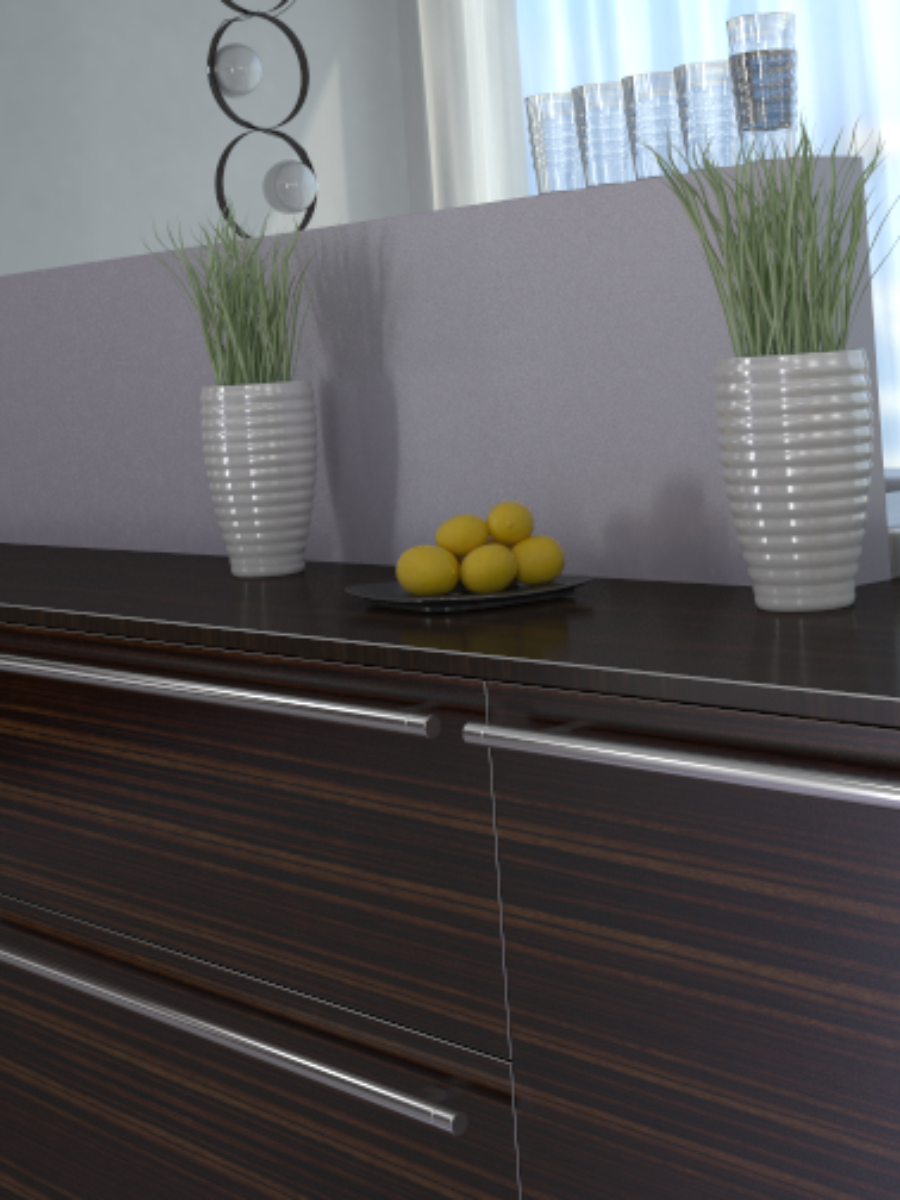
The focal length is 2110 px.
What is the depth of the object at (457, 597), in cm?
228.5
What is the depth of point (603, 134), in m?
2.416
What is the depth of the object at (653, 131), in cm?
238.7
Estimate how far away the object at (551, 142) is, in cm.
251.5
